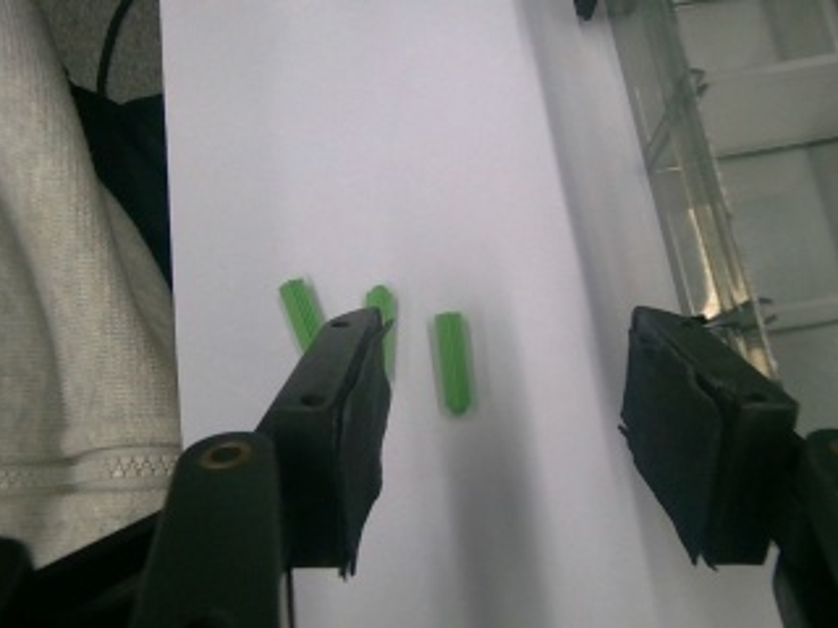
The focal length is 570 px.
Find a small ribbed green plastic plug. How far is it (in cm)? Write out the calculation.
Position in the image: (456, 383)
Opposite edges: (447, 312), (459, 413)
Size in pixels = √((459 - 447)² + (413 - 312)²) = 102 px
True size ≈ 2.6 cm
Depth = focal length · true size / size in pixels = 570 · 2.6 / 102 = 14.5 cm
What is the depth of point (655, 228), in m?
0.152
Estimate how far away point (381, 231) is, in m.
0.156
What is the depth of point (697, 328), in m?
0.090
